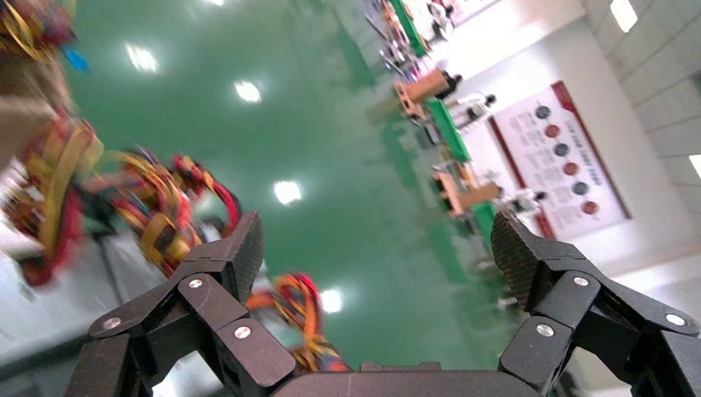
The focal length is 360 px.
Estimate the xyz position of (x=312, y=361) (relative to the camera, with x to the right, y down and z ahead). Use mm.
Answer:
(-39, 154, 348)

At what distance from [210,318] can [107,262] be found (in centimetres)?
26.2

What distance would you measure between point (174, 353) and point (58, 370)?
0.343 m

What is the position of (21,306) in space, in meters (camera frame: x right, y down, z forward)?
(-0.217, 0.068, 0.235)

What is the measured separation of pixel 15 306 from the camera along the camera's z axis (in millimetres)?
232

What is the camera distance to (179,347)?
97 millimetres

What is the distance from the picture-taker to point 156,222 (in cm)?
27.0

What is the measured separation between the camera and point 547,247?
0.119 meters

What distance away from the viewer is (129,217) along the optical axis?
269 millimetres

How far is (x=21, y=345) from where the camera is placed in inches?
8.98

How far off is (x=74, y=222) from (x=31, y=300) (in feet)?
0.189

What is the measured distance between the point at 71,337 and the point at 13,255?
0.220 ft

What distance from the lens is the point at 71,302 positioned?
0.258 meters

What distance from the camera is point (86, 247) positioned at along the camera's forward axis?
0.280 meters

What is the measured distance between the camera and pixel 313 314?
37.5 cm

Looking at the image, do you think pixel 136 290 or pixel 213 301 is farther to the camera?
pixel 136 290

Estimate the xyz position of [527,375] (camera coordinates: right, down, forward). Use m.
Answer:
(0.034, 0.033, 0.069)

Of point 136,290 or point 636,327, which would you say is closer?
point 636,327

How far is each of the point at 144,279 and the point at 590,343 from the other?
1.059 feet

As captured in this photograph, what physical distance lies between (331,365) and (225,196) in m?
0.227
